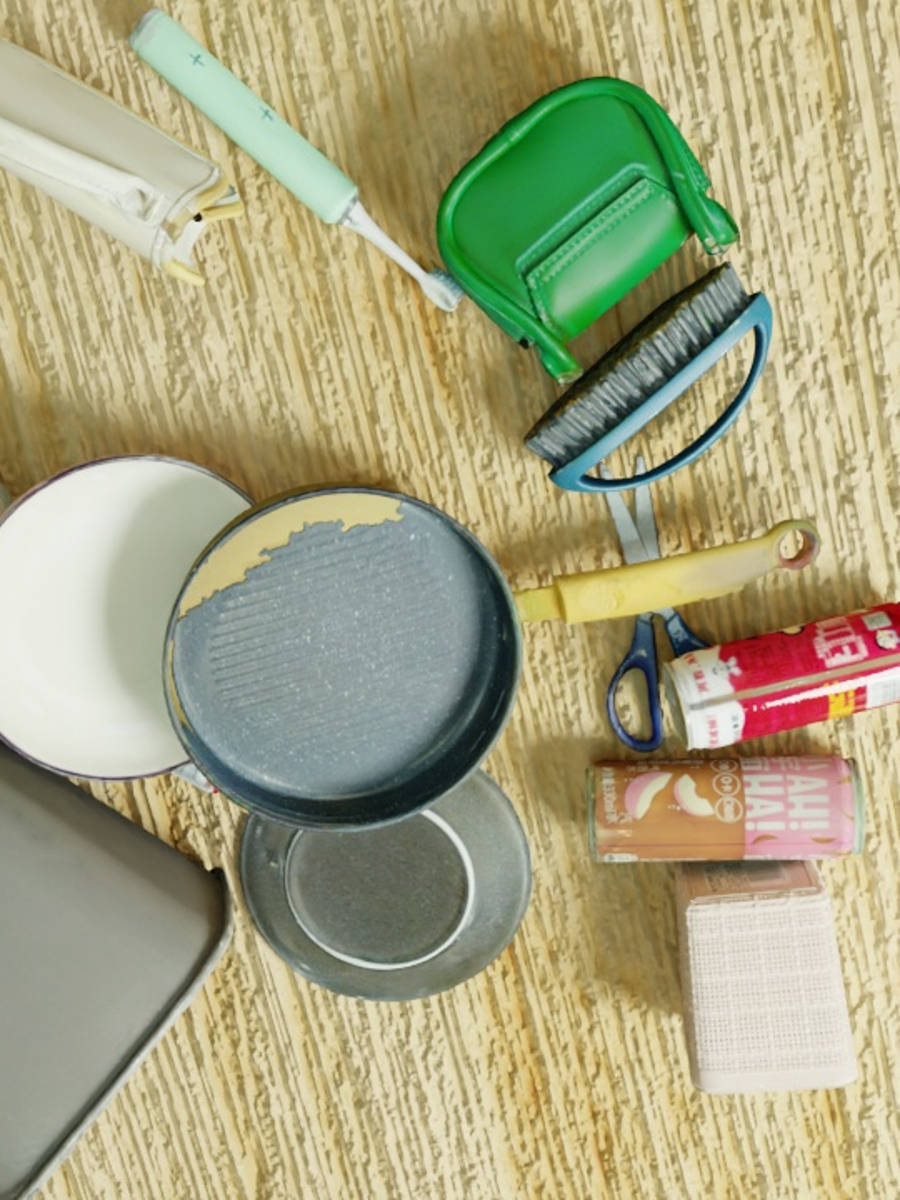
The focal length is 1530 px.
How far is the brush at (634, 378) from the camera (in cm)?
80.0
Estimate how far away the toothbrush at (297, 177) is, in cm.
81.2
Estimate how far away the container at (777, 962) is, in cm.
86.0
